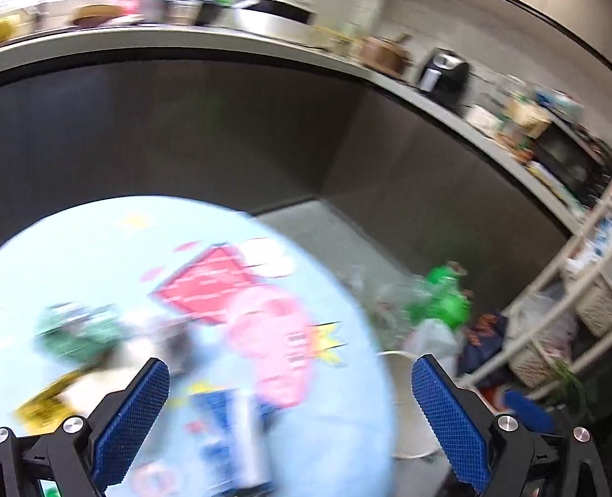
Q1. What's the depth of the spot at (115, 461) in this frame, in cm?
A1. approx. 5.6 centimetres

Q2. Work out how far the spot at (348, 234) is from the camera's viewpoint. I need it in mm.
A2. approx. 1614 millimetres

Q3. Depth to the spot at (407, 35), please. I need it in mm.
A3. approx. 1544 millimetres

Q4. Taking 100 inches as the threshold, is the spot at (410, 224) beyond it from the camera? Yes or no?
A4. no

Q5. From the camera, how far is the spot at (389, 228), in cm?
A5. approx. 150.7 centimetres

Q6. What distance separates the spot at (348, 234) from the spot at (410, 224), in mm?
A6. approx. 349 millimetres

